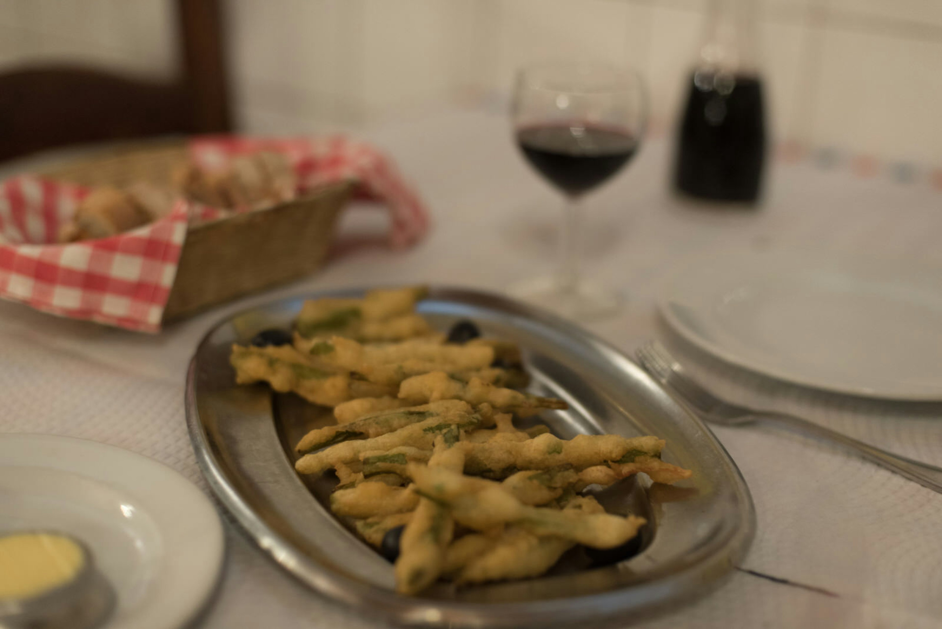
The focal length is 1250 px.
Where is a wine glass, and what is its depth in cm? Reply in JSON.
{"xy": [576, 161], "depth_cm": 70.9}
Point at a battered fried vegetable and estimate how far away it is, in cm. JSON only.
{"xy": [510, 510], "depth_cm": 49.5}
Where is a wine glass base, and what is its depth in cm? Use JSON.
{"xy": [569, 298], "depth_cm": 74.1}
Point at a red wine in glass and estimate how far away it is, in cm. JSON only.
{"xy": [577, 153], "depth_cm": 70.9}
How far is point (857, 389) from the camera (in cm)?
61.3
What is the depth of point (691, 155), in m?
0.891
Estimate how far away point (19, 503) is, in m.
0.527
